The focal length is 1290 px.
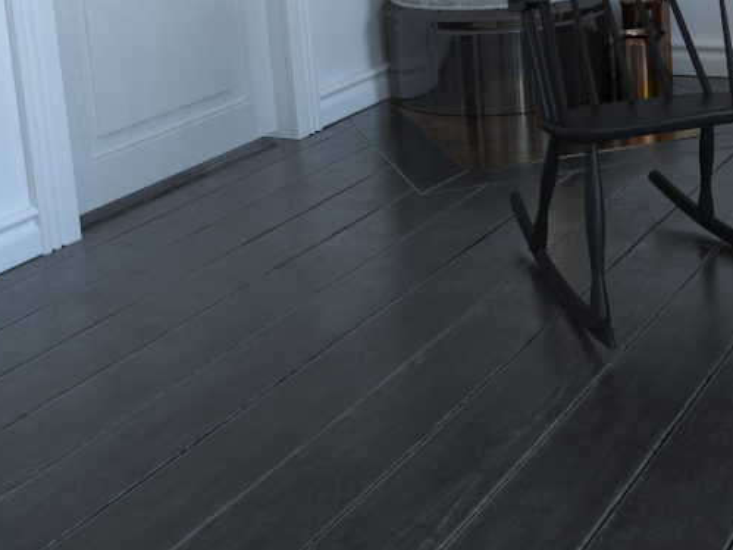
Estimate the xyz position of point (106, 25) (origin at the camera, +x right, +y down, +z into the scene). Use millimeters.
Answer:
(-674, -636, 3314)

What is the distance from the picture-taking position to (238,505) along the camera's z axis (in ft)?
6.61

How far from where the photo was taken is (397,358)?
2436 millimetres

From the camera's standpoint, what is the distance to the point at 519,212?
2928mm

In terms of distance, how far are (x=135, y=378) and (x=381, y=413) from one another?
496mm

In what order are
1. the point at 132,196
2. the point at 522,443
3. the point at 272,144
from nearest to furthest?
the point at 522,443
the point at 132,196
the point at 272,144

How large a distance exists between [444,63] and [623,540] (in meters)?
2.41

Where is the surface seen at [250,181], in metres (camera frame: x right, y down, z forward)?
(-0.32, -0.25, 3.58)

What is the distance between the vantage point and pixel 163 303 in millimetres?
2792

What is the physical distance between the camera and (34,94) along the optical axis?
305 cm

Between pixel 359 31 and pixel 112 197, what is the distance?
1.17m

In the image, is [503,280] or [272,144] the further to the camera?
[272,144]

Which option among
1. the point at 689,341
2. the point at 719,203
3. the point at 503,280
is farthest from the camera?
the point at 719,203

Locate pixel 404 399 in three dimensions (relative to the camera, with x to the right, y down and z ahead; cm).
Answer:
(7, 20, 228)

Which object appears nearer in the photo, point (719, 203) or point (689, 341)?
point (689, 341)

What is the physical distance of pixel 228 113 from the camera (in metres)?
3.79

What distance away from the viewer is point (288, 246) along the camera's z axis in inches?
120

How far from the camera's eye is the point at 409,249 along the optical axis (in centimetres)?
297

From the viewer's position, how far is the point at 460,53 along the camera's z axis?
3.98 meters

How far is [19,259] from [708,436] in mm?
1711

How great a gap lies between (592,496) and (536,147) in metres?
1.83

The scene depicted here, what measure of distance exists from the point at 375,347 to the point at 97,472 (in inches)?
22.8
